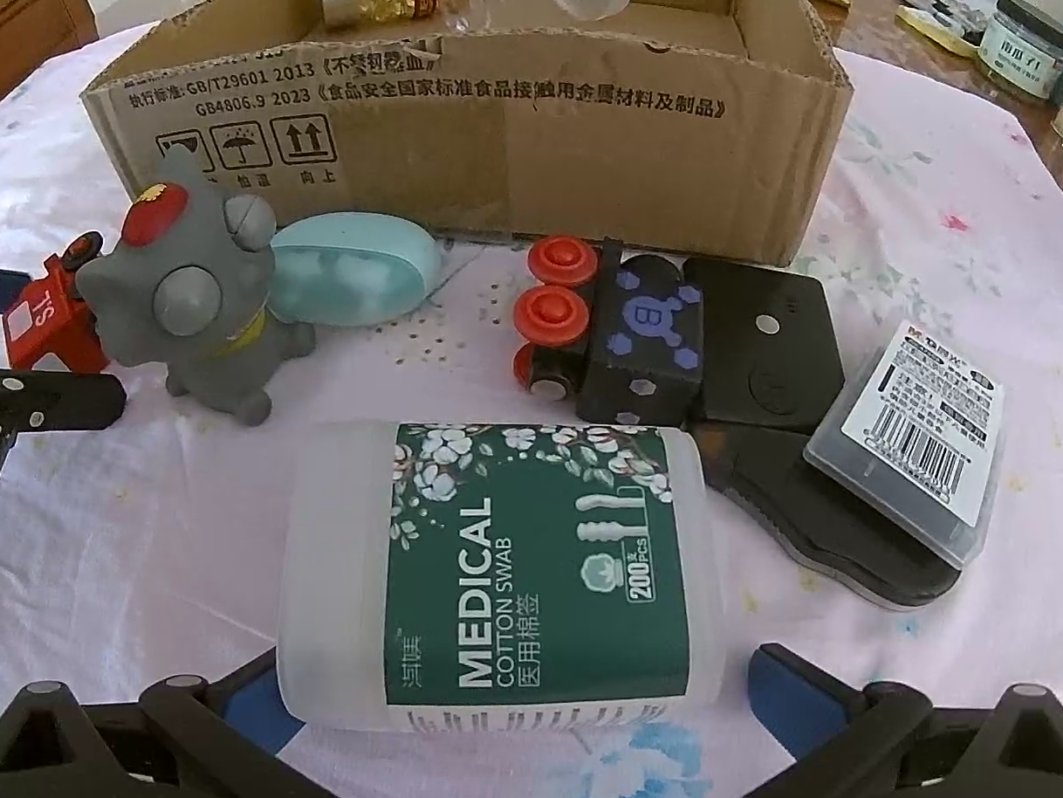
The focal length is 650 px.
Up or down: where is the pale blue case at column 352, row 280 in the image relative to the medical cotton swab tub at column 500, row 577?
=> up
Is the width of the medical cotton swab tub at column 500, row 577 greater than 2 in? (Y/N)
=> Y.
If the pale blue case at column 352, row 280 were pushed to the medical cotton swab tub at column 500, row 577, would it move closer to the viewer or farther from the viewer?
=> closer
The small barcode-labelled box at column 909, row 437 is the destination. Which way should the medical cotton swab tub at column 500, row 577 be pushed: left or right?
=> right
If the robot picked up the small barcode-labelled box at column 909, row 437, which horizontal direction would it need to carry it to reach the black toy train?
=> left
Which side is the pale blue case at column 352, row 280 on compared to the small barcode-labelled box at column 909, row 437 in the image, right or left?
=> left
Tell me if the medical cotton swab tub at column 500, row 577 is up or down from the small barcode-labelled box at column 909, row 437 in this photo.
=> down
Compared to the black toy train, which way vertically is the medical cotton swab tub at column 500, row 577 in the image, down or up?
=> down
